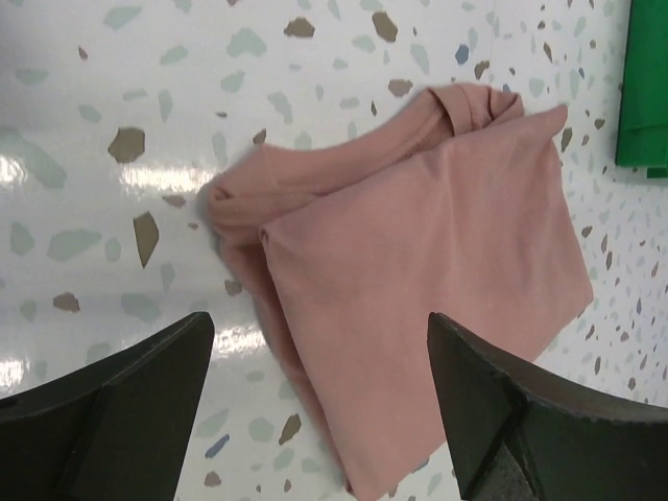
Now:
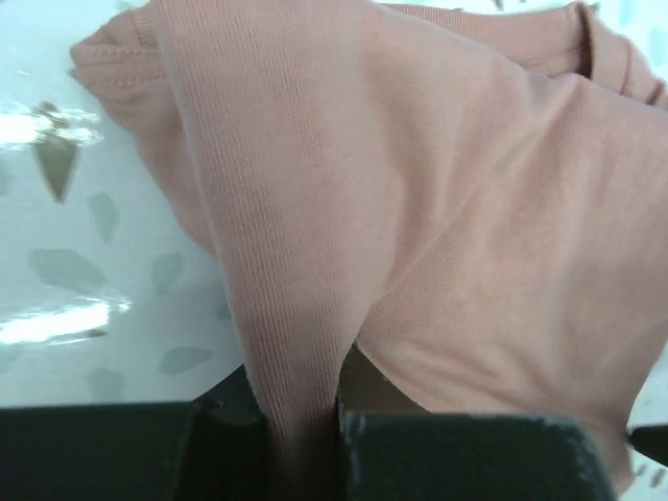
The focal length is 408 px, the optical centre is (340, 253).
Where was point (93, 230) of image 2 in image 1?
[159, 284]
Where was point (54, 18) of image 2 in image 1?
[161, 170]
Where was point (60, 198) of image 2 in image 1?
[144, 265]
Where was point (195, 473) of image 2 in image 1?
on the gripper
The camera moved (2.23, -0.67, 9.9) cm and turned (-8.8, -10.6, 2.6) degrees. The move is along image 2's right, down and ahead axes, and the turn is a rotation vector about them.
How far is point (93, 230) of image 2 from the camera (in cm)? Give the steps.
Same point in image 1: (159, 284)
Lens distortion: small
Corrected for the turn = (159, 284) rotated by (8.8, 10.6, -2.6) degrees = (244, 227)
Parallax in x = 244 - 93 = 151 px
Pixels from centre = 244 - 340 = -96 px
Depth = (focal length × move right - pixels from centre × move ahead) / parallax = (408 × 2.23 - (-96) × 9.9) / 151 = (909.84 - (-950.4)) / 151 = 1860.24 / 151 = 12.3 cm
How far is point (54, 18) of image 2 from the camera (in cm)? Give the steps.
Same point in image 1: (161, 170)
Lens distortion: small
Corrected for the turn = (161, 170) rotated by (8.8, 10.6, -2.6) degrees = (235, 116)
Parallax in x = 235 - 54 = 181 px
Pixels from centre = 235 - 340 = -105 px
Depth = (focal length × move right - pixels from centre × move ahead) / parallax = (408 × 2.23 - (-105) × 9.9) / 181 = (909.84 - (-1039.5)) / 181 = 1949.34 / 181 = 10.8 cm
